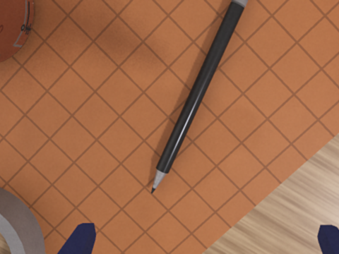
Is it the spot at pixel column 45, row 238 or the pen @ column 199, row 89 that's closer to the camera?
pen @ column 199, row 89
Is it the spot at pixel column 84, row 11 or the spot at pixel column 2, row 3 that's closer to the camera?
spot at pixel column 2, row 3
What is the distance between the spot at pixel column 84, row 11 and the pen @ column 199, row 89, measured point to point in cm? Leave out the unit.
8.9
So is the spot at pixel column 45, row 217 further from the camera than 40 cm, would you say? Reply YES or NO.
NO.
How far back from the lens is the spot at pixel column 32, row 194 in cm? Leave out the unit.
24.9
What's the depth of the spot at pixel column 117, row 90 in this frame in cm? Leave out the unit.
23.0
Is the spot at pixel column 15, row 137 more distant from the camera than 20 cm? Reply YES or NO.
YES.
